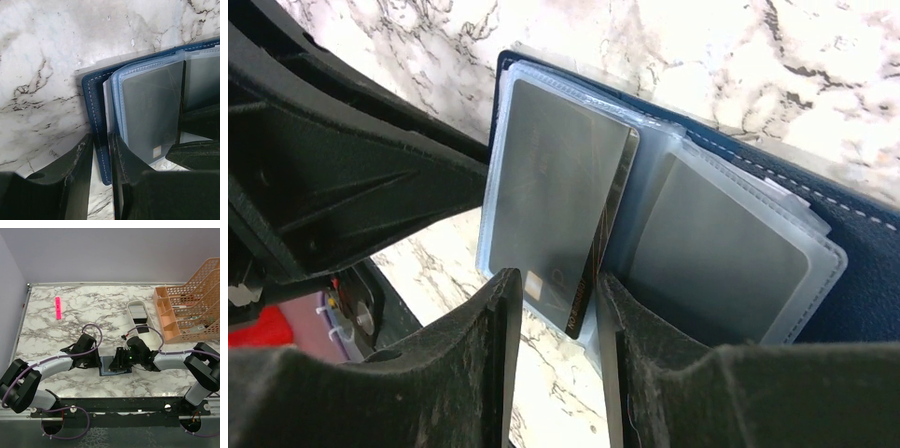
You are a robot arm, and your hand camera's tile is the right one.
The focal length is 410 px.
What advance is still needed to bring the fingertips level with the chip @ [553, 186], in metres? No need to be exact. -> Approximately 0.02 metres.
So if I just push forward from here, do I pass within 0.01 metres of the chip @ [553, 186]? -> Nope.
